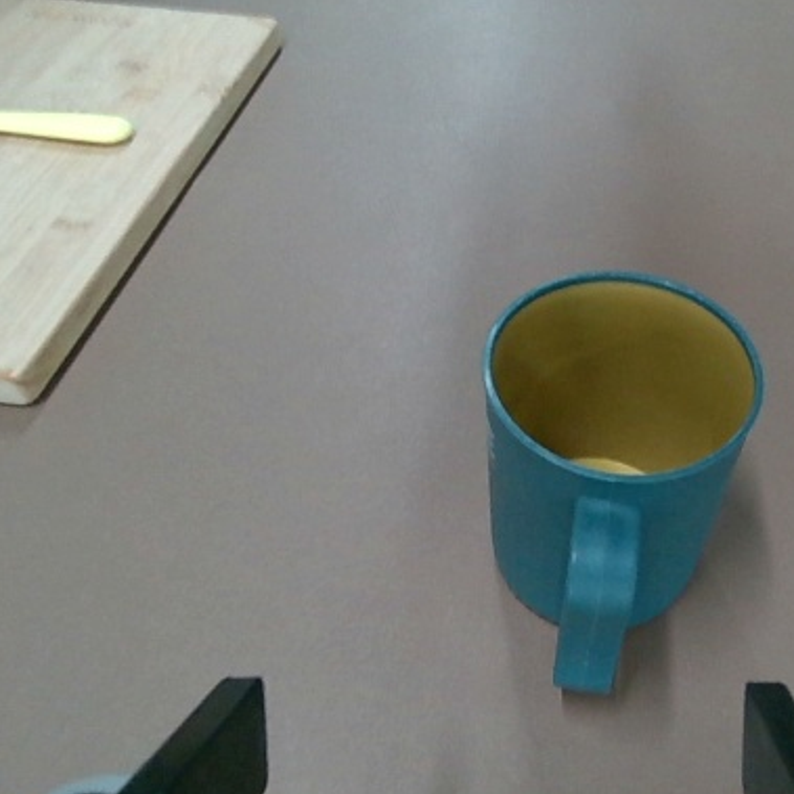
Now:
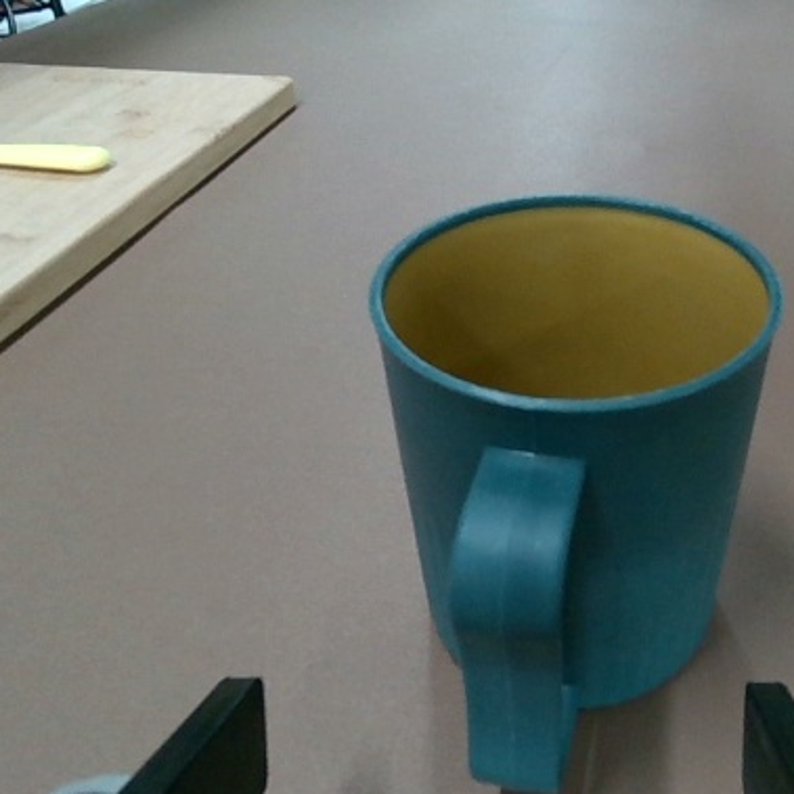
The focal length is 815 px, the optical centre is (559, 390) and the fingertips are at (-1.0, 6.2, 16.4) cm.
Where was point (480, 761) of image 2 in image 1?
[562, 678]
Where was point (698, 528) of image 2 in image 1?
[699, 524]
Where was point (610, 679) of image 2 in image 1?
[637, 614]
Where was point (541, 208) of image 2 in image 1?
[586, 283]
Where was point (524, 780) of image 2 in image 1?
[590, 686]
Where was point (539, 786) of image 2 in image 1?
[599, 689]
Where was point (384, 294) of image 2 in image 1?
[490, 367]
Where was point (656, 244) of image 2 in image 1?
[668, 309]
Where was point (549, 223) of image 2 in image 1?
[591, 292]
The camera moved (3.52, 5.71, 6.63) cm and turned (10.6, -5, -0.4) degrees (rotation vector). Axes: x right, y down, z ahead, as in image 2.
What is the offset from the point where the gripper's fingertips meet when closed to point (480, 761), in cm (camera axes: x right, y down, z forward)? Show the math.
In image 1: (562, 678)
Lens distortion: small
With the camera's turn undone = (562, 678) rotated by (-10.6, 5, 0.4) degrees = (634, 864)
Disparity in x = 634 - 480 = 154 px
Pixels from centre = 634 - 559 = 75 px
Depth = (focal length * move right - pixels from centre * move ahead) / disparity = (815 * 3.52 - 75 * 6.63) / 154 = (2868.8 - 497.25) / 154 = 2371.55 / 154 = 15.4 cm
Right of the camera = (x - centre x) * depth / focal length = (480 - 559) * 15.4 / 815 = -1.5 cm
Down from the camera = (y - centre y) * depth / focal length = (761 - 390) * 15.4 / 815 = 7.0 cm
Offset = (right, down, depth) - fingertips = (-1.5, 7.0, 15.4) - (-1.0, 6.2, 16.4) = (-0.5, 0.8, -1.0) cm
Between the fingers? yes
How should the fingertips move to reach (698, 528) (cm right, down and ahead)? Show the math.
In image 1: (699, 524)
Lens distortion: small
With the camera's turn undone = (699, 524) rotated by (-10.6, 5, 0.4) degrees = (781, 691)
Disparity in y = 691 - 528 = 163 px
Pixels from centre = 691 - 390 = 301 px
Depth = (focal length * move down - pixels from centre * move ahead) / disparity = (815 * 5.71 - 301 * 6.63) / 163 = (4653.65 - 1995.63) / 163 = 2658.02 / 163 = 16.3 cm
Right of the camera = (x - centre x) * depth / focal length = (698 - 559) * 16.3 / 815 = 2.8 cm
Down from the camera = (y - centre y) * depth / focal length = (528 - 390) * 16.3 / 815 = 2.8 cm
Offset = (right, down, depth) - fingertips = (2.8, 2.8, 16.3) - (-1.0, 6.2, 16.4) = (3.8, -3.4, -0.1) cm
Between the fingers? no
